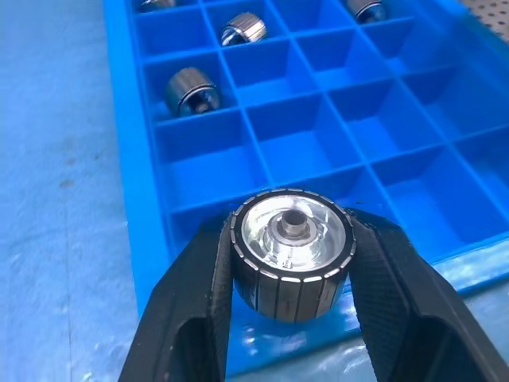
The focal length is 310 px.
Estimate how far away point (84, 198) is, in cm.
19.1
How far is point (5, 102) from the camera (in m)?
0.236
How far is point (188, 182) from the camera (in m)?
0.188
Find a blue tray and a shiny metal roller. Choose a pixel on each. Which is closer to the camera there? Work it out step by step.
Blue tray: at (417, 161), depth ≈ 17.4 cm
Shiny metal roller: at (294, 243), depth ≈ 8.8 cm
Comparison: 8.8 < 17.4
Answer: shiny metal roller
